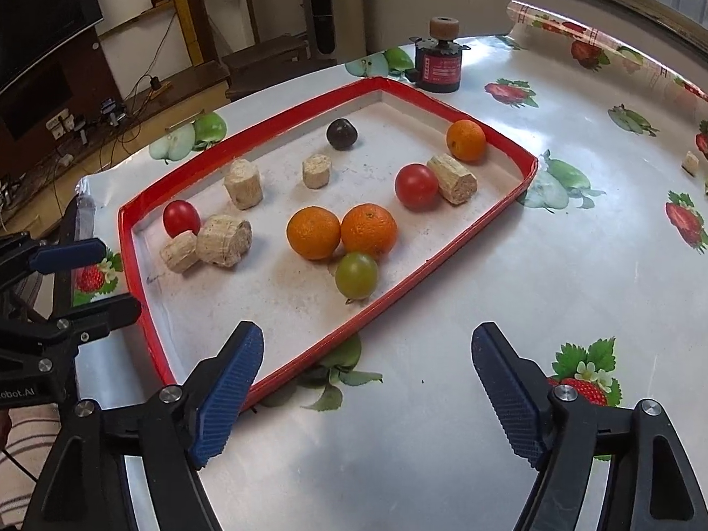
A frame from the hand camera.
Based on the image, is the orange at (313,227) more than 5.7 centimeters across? no
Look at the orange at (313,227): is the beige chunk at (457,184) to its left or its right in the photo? right
